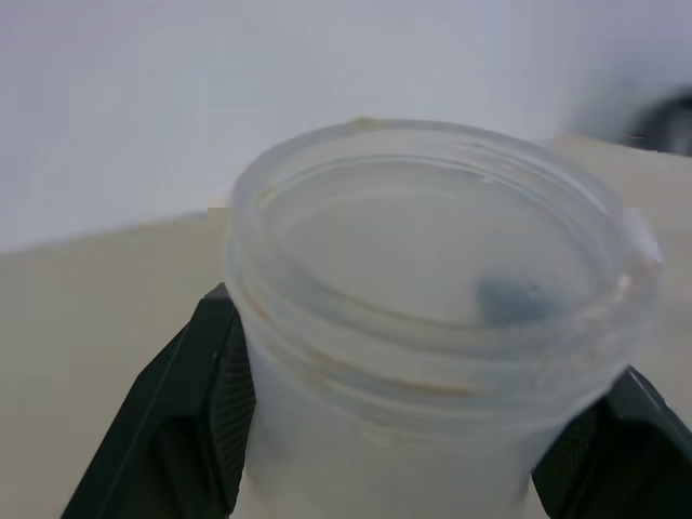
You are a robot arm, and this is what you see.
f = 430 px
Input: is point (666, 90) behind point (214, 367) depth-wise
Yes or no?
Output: yes
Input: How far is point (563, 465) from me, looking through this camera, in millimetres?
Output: roughly 67 mm
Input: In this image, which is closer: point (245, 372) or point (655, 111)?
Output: point (245, 372)
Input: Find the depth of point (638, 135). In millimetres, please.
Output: roughly 854 mm
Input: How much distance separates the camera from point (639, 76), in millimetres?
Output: roughly 807 mm
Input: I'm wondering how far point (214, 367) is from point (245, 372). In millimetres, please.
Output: roughly 10 mm
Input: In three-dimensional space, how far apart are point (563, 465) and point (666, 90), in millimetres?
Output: roughly 1046 mm
